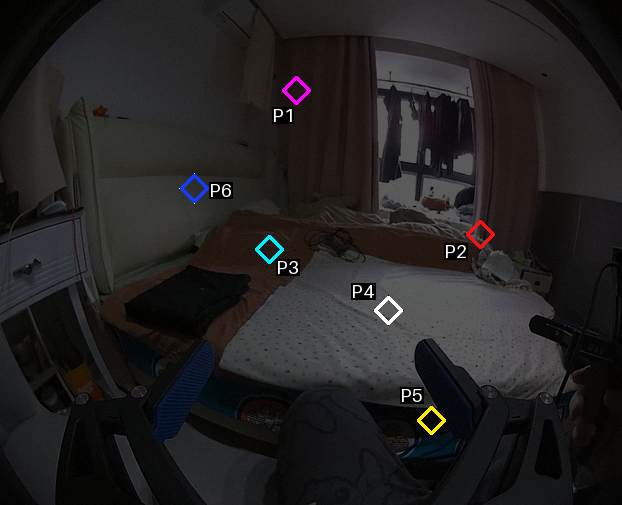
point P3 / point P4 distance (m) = 0.604
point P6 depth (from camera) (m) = 1.047
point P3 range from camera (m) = 1.048
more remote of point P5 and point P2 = point P2
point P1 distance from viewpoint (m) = 1.661
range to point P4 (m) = 0.665
